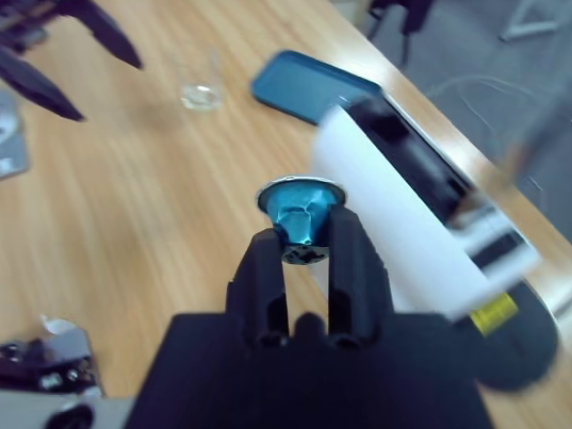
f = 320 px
In this image, the depth of the spot at pixel [319, 120] is roughly 0.590 m.
Looking through the camera, the spot at pixel [149, 95] is about 0.585 m away.
The image puts the spot at pixel [510, 362] at a depth of 0.221 m.
From the lens, the spot at pixel [94, 56] is about 0.627 m away.
